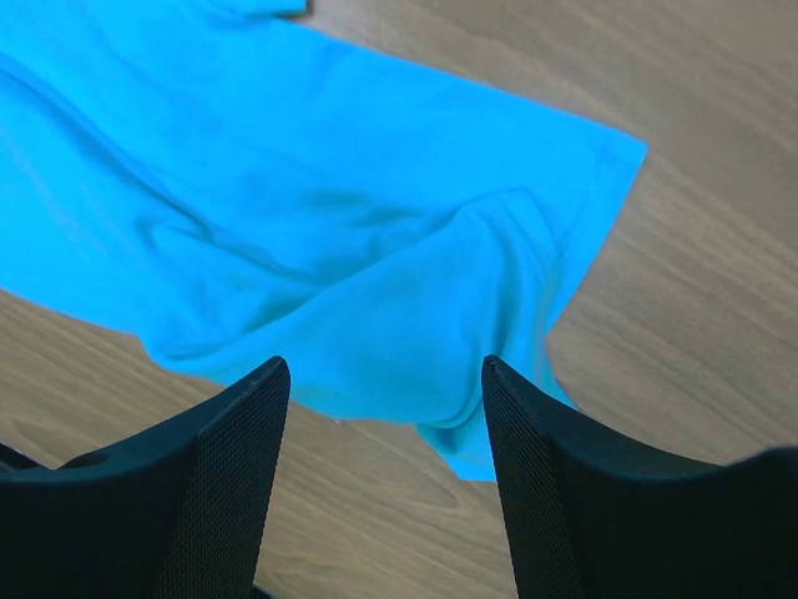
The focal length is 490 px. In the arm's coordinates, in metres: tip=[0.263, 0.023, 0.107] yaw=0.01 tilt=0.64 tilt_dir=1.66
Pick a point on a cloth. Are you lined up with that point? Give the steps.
Cloth: pixel (237, 187)
Where the gripper would land if lowered vertically: (399, 308)
Error right in the picture ~ -0.075 m
Error up in the picture ~ 0.055 m
Picture right, in the arm's axes = (cos(yaw), sin(yaw)) = (cos(0.01), sin(0.01)) = (1.000, 0.010)
Picture up, in the arm's axes = (-sin(yaw), cos(yaw)) = (-0.010, 1.000)
Move = error right * picture right + error up * picture up = -0.075 * (1.000, 0.010) + 0.055 * (-0.010, 1.000) = (-0.076, 0.054) m
Target = tip + move = (0.263, 0.023) + (-0.076, 0.054) = (0.187, 0.077) m
Distance to move = sqrt((-0.076)**2 + 0.054**2) = 0.093 m
Lined up (within 0.02 m)? 0.093 >= 0.02, so no
